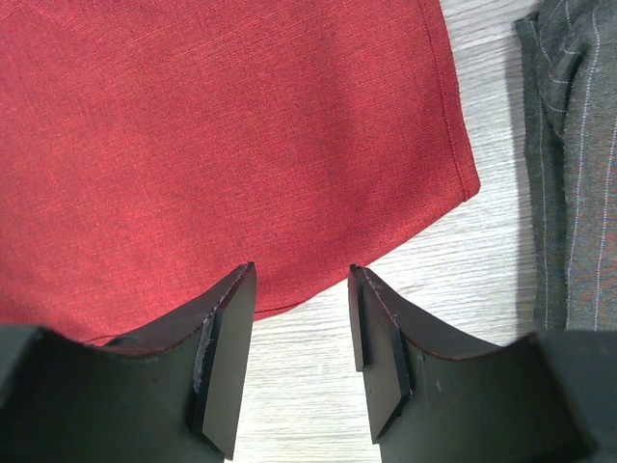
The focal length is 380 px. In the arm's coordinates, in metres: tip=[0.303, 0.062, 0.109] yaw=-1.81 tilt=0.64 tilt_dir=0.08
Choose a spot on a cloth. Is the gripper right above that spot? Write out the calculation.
Cloth: pixel (569, 39)
Where the gripper would land: (339, 220)
Offset right in the image ≈ 0.098 m
Offset up in the image ≈ 0.093 m
Image right, in the arm's axes = (cos(yaw), sin(yaw)) = (cos(-1.81), sin(-1.81)) = (-0.237, -0.972)
Image up, in the arm's axes = (-sin(yaw), cos(yaw)) = (0.972, -0.237)
Move = offset right * image right + offset up * image up = 0.098 * (-0.237, -0.972) + 0.093 * (0.972, -0.237) = (0.067, -0.117) m
Target = tip + move = (0.303, 0.062) + (0.067, -0.117) = (0.370, -0.055) m
Distance to move = sqrt(0.067^2 + (-0.117)^2) = 0.135 m
Lined up (within 0.02 m)? 0.135 >= 0.02, so no
